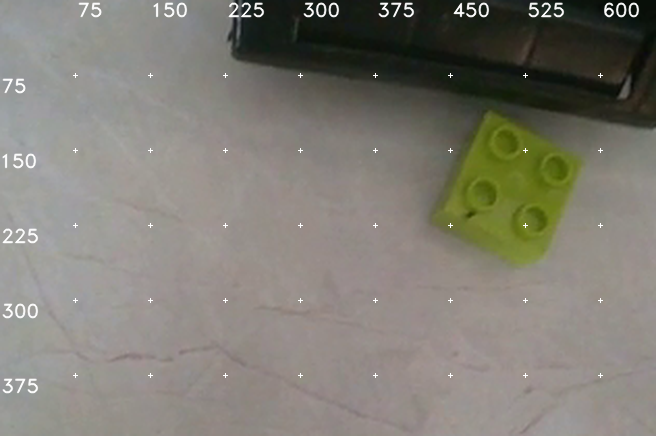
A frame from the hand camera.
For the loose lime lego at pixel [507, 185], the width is thirty-three millimetres.
